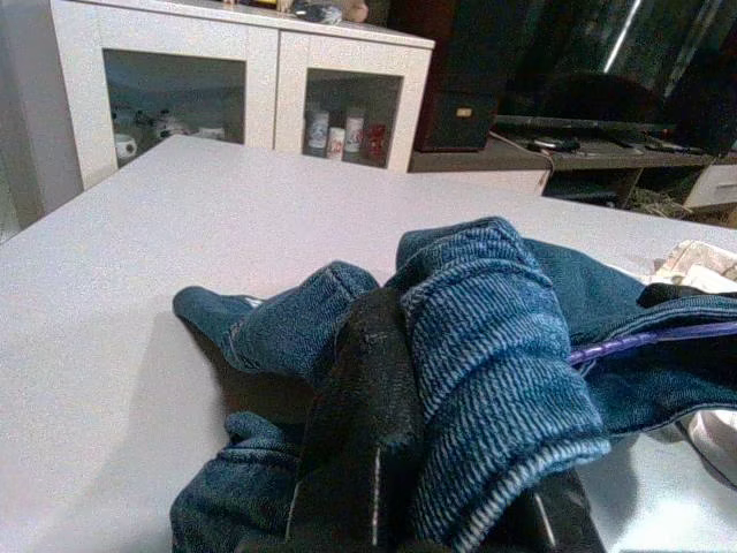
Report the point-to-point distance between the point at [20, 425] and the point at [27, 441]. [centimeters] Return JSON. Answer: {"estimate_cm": 1.3}
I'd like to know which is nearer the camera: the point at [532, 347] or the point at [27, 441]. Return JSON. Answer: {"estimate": "point at [532, 347]"}
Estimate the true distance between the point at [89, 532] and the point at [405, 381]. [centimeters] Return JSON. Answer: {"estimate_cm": 22.8}
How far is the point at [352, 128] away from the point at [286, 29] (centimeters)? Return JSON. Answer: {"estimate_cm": 26.8}
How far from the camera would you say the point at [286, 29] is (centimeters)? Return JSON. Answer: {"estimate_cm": 86.6}
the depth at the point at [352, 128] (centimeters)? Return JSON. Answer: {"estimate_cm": 107.5}
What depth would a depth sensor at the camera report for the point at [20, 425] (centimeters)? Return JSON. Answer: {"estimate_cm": 25.7}
